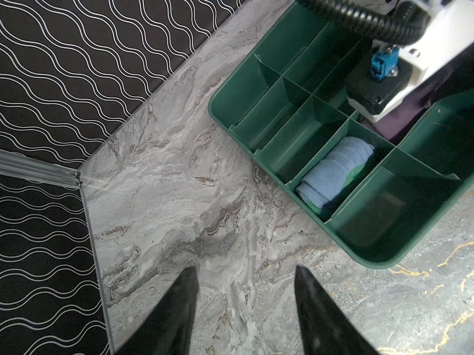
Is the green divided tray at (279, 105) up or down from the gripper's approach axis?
up
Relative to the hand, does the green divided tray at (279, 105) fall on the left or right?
right
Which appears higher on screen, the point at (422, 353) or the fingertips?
the fingertips
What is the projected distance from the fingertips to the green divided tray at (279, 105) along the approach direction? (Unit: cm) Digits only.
26.7
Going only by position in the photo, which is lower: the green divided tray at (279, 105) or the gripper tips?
the gripper tips
